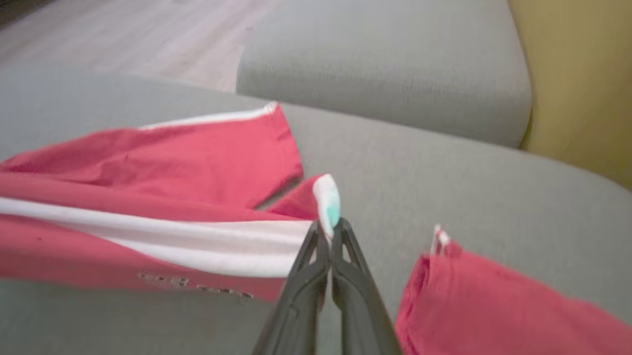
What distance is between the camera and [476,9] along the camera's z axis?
0.657m

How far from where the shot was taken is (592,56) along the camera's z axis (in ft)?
1.269

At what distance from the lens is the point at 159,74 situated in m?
1.188

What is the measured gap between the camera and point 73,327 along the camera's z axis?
0.217m

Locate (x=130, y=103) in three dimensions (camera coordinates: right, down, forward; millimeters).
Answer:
(-268, -106, 428)

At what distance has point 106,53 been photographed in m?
1.332

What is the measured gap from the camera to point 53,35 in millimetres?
1480

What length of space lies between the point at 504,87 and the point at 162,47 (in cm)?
139.4

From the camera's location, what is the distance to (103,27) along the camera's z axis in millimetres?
1505

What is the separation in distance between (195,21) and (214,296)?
1.633 metres

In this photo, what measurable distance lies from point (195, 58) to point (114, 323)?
1274 mm

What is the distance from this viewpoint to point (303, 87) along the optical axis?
0.535 metres

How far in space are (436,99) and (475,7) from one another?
13.97 inches

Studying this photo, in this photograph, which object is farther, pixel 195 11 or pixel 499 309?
pixel 195 11

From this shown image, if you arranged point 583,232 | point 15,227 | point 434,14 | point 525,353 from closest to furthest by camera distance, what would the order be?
point 525,353 → point 15,227 → point 583,232 → point 434,14

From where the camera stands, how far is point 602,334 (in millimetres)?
177

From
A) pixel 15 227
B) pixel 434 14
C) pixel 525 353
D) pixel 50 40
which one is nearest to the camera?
pixel 525 353

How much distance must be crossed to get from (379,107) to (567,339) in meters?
0.418

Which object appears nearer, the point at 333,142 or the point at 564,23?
the point at 333,142

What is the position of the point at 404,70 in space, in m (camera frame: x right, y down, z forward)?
(0.157, -0.187, 0.510)

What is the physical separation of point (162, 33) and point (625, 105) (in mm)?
1677

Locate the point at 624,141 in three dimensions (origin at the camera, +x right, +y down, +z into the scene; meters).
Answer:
(0.422, -0.052, 0.359)

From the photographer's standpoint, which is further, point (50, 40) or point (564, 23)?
point (50, 40)
